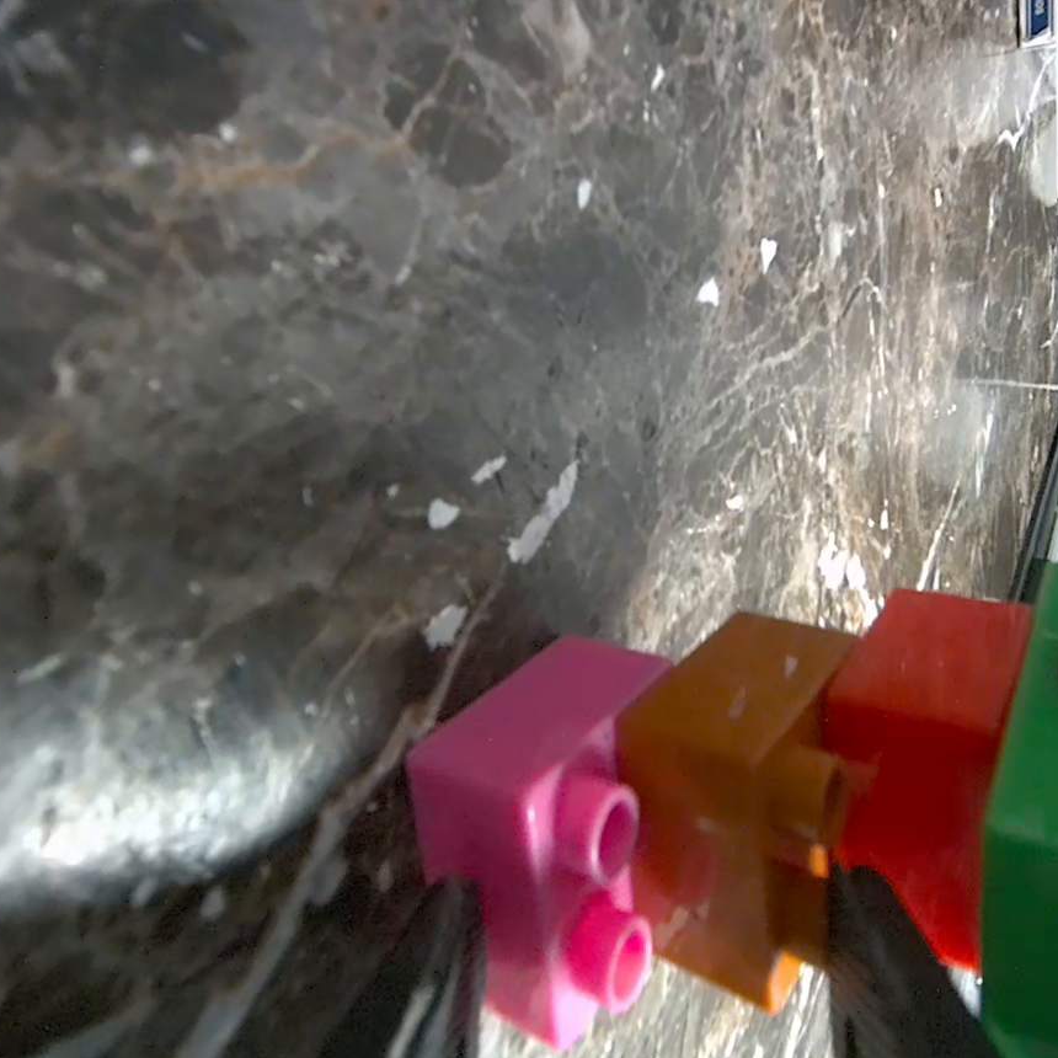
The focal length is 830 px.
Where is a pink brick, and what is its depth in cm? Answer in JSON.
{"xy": [523, 807], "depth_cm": 9.0}
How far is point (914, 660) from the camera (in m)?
0.106
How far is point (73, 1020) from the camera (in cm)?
6.9
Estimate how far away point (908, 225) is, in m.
0.267
